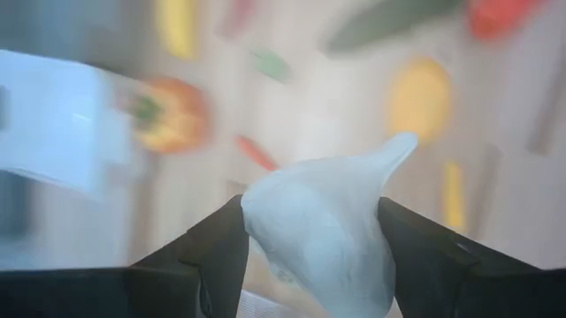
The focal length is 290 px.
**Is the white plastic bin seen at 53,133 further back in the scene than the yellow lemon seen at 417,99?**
Yes

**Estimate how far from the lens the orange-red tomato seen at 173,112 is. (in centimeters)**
28.2 cm

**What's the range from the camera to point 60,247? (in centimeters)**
42.9 cm

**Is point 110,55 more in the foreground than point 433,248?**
No

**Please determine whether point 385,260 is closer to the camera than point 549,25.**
Yes

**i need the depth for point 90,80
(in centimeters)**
27.8 cm

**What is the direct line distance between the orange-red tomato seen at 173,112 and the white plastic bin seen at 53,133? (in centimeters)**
15.9 cm

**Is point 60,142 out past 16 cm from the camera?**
Yes

